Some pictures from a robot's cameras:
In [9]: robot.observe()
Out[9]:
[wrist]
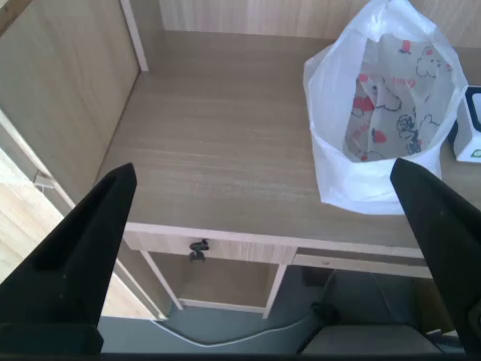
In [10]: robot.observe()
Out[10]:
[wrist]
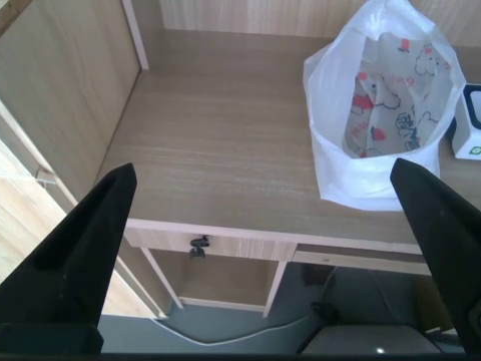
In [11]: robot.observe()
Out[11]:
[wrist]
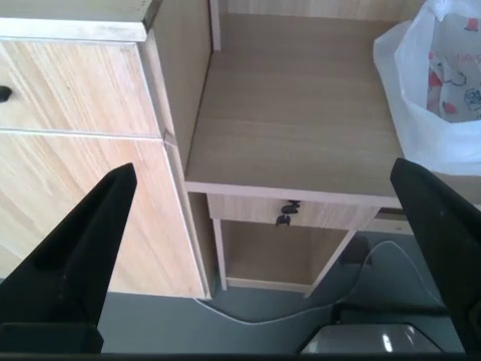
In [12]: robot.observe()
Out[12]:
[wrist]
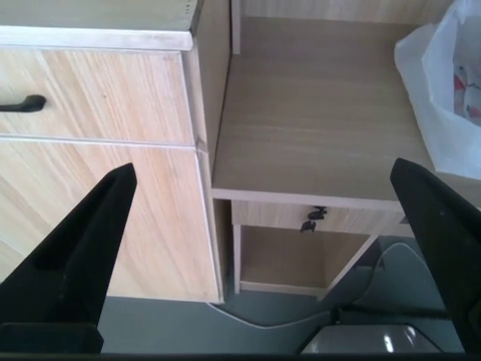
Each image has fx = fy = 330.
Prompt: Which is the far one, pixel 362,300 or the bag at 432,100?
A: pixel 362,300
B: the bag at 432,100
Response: A: pixel 362,300

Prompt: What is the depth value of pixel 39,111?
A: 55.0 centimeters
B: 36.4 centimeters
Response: B: 36.4 centimeters

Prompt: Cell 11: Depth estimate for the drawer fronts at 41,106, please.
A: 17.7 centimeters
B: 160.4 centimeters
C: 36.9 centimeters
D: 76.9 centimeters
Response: C: 36.9 centimeters

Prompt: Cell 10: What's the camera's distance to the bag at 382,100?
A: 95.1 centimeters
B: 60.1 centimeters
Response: B: 60.1 centimeters

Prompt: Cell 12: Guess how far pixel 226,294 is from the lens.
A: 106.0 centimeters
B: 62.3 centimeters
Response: A: 106.0 centimeters

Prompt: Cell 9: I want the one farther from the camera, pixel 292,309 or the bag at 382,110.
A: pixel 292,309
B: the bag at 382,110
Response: A: pixel 292,309

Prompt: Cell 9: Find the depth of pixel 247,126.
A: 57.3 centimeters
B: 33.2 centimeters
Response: A: 57.3 centimeters

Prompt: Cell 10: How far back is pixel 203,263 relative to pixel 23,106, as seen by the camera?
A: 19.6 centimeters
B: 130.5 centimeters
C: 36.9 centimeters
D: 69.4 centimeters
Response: D: 69.4 centimeters

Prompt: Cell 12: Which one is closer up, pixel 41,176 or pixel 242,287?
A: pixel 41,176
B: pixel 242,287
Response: A: pixel 41,176

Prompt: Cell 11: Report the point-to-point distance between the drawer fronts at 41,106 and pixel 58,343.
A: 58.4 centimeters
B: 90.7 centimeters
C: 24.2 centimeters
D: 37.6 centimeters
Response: D: 37.6 centimeters

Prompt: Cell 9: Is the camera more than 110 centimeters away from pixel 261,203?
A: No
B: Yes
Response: A: No

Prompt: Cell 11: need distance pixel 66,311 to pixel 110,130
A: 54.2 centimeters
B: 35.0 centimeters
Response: B: 35.0 centimeters

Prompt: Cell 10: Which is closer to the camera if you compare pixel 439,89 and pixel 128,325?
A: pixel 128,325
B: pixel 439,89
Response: B: pixel 439,89

